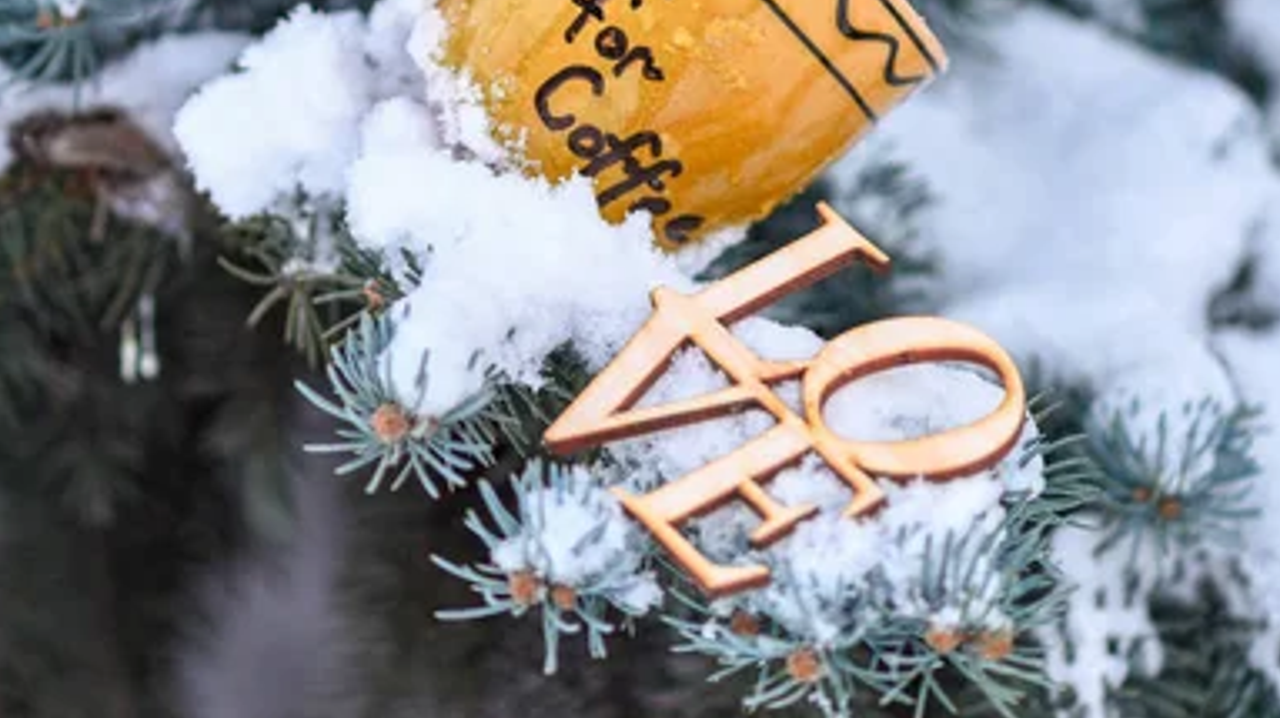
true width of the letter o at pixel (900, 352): 4 centimeters
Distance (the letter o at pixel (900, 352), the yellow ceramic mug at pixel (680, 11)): 8 centimeters
